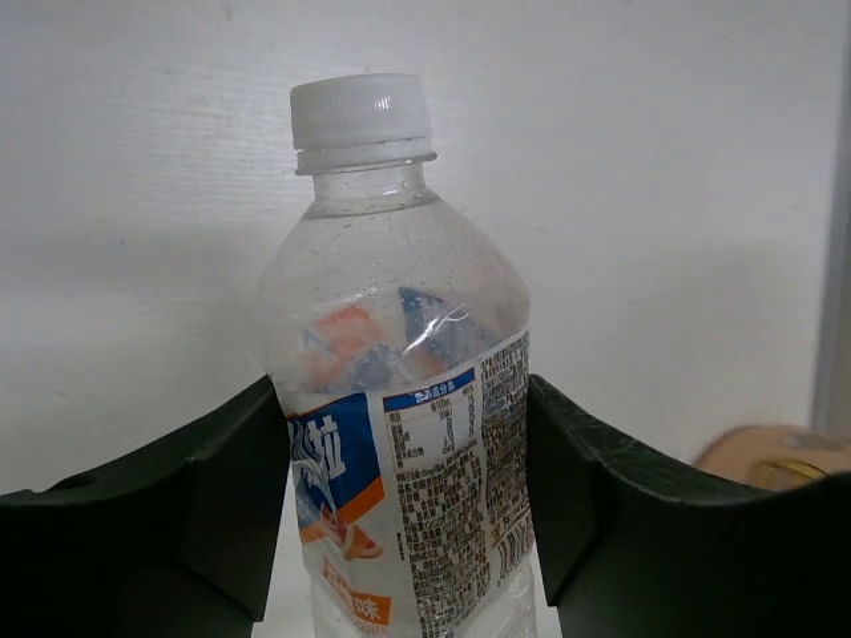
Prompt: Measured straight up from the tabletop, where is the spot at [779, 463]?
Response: 0.064 m.

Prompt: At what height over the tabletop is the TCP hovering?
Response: 0.126 m.

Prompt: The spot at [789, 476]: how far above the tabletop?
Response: 0.075 m.

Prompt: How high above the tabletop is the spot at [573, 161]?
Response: 0.000 m.

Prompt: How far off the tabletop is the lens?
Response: 0.258 m.

